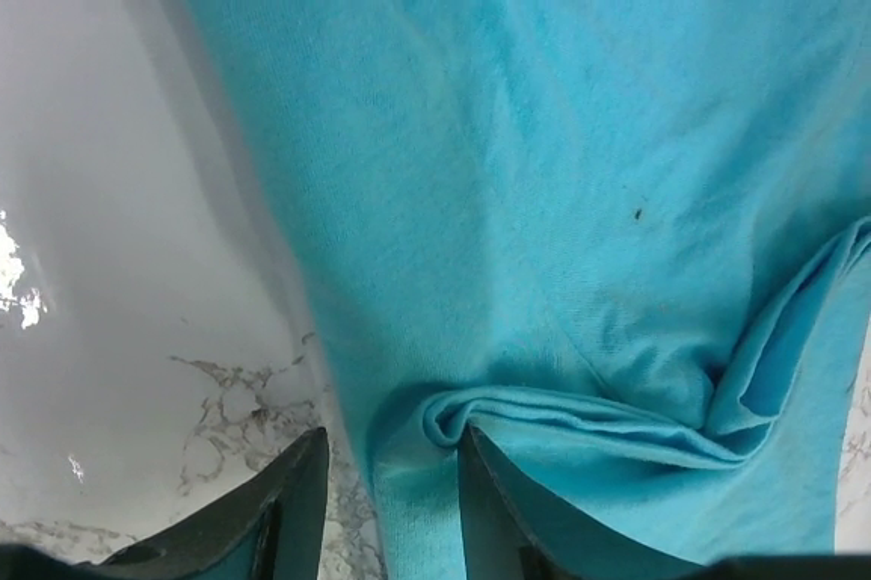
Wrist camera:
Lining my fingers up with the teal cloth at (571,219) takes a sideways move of 5 cm to the right.
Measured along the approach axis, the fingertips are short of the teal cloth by 4 cm.
